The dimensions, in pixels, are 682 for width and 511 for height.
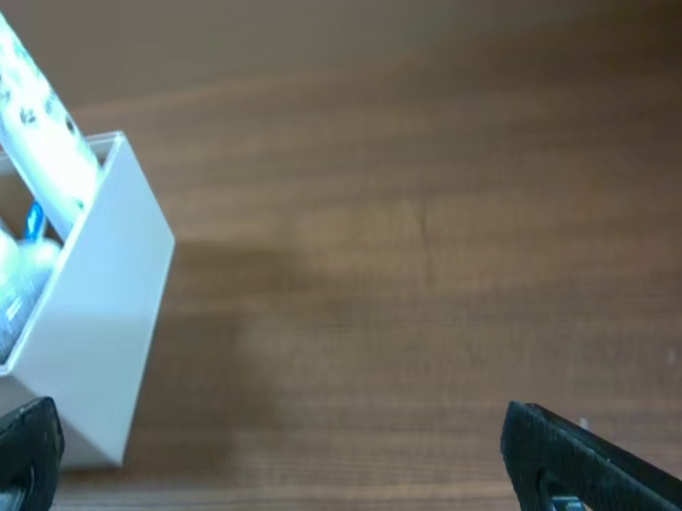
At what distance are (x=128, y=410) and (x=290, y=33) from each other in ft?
1.548

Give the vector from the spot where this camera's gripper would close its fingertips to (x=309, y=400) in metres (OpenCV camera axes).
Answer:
(-0.009, 0.049, 0.170)

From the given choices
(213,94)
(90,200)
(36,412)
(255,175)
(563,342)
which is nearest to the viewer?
(36,412)

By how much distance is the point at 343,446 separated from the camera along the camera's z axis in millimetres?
245

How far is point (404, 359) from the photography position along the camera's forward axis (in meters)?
0.278

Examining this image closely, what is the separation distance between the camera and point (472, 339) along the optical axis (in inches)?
11.16

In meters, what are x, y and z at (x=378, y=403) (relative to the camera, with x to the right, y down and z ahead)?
(0.020, 0.083, 0.260)

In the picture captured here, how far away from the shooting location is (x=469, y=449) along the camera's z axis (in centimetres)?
23.9

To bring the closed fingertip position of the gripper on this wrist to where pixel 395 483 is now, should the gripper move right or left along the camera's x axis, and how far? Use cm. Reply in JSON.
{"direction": "right", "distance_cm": 3.6}

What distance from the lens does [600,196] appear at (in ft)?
1.186

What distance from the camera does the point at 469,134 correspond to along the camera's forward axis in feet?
1.444

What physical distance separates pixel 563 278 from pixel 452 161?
0.149m

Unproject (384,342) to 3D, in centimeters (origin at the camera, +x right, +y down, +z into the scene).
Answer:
(2.6, 5.4, 28.8)

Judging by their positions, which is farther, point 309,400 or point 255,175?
point 255,175

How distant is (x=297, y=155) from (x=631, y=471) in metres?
0.407

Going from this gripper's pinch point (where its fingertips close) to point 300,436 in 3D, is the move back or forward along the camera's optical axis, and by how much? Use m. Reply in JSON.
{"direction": "forward", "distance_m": 0.156}

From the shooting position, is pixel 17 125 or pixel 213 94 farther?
pixel 213 94

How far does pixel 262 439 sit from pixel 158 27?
1.655 feet

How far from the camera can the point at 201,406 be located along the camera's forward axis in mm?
268

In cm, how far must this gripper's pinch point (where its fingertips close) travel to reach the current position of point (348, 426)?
16.9

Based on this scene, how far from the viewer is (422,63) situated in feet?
1.823

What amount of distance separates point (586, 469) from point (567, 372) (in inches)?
8.25

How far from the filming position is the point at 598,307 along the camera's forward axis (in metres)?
0.292

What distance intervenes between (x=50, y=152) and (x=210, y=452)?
0.619 feet

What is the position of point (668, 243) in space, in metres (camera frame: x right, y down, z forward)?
(0.213, -0.008, 0.322)

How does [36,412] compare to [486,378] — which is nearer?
[36,412]

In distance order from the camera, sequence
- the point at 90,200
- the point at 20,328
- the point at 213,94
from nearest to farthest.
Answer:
the point at 20,328 → the point at 90,200 → the point at 213,94
